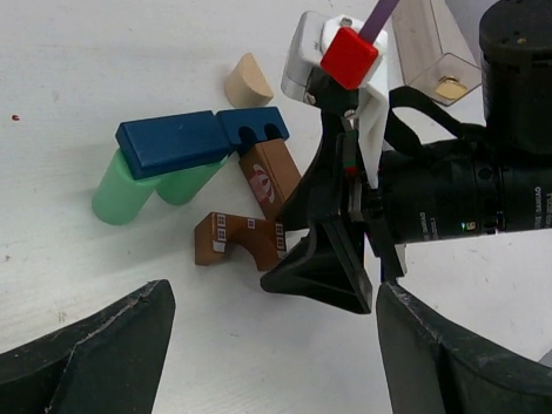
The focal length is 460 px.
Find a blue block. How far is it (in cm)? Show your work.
Location: (176, 142)
Edge pixels: (122, 153), (221, 130)
Size in the image = √((221 - 122)² + (153 - 130)²) = 102 px
Actual size ≈ 6.2 cm
Distance = focal length · actual size / size in the image = 460 · 6.2 / 102 = 28.0 cm
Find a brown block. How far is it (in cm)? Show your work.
Location: (260, 236)
Edge pixels: (195, 238), (284, 245)
Size in the image = √((284 - 195)² + (245 - 238)²) = 89 px
Actual size ≈ 6.4 cm
Distance = focal length · actual size / size in the image = 460 · 6.4 / 89 = 33.1 cm
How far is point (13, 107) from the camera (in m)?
0.293
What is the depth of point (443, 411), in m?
0.085
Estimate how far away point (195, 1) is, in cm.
41.3
